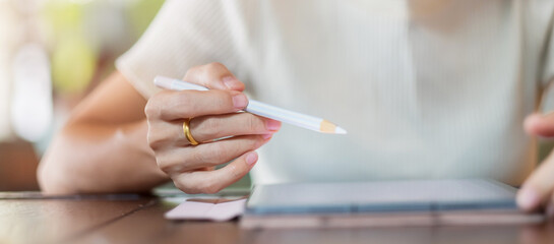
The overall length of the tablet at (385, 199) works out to 8.2 inches.
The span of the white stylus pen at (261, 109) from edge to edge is 0.4 inches.
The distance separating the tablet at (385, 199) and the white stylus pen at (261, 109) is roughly 6.5 inches.
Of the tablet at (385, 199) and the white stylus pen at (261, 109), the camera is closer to the tablet.
